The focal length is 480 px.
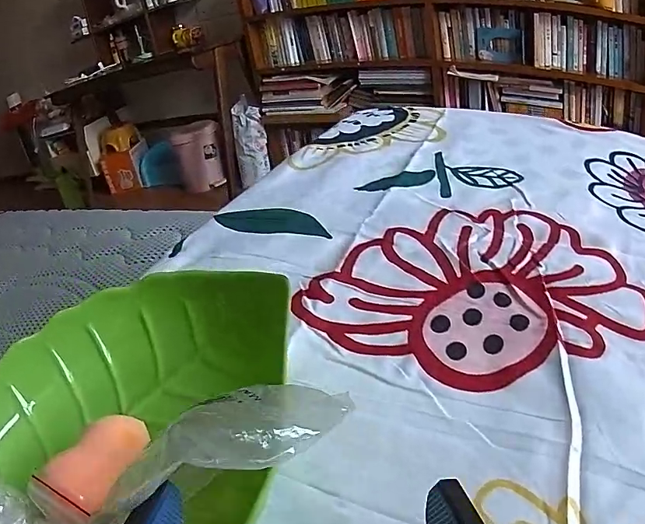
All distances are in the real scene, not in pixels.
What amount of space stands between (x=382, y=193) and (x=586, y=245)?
6.12 inches

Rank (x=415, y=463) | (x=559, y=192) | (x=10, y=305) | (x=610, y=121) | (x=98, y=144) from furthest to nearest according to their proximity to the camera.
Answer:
1. (x=98, y=144)
2. (x=610, y=121)
3. (x=10, y=305)
4. (x=559, y=192)
5. (x=415, y=463)

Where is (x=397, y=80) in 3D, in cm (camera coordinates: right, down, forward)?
(29.3, -72.7, 178.7)

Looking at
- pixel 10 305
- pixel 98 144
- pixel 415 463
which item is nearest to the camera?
pixel 415 463

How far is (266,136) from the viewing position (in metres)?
2.182

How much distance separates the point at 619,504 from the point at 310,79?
6.560 ft

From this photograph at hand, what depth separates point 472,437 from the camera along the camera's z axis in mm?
182

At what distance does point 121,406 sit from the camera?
22.2cm

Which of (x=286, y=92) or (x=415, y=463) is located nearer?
(x=415, y=463)

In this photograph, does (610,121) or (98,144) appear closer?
(610,121)

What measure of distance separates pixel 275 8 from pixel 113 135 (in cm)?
126.3

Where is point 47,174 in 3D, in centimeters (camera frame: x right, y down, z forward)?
(-185.2, -68.6, 287.5)

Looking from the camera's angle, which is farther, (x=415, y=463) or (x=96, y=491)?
(x=415, y=463)

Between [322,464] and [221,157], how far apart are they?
232.5 cm

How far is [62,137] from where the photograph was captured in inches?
104.70

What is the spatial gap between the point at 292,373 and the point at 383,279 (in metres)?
0.082

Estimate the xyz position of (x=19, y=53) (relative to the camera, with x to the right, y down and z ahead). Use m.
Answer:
(-2.128, -1.654, 2.752)

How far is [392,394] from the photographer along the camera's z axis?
208mm

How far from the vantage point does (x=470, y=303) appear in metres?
0.249

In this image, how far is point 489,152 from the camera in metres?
0.407

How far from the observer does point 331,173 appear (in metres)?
0.411

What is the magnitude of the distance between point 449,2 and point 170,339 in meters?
1.723

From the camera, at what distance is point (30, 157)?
10.392ft
